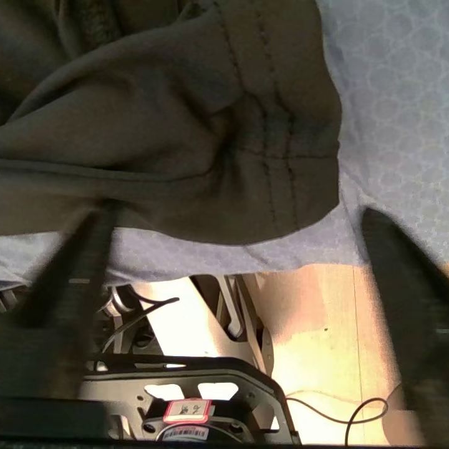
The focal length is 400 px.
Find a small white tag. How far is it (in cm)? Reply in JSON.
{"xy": [187, 410], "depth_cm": 34.0}
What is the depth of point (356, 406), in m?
0.958
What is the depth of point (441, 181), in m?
0.142
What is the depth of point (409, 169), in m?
0.140
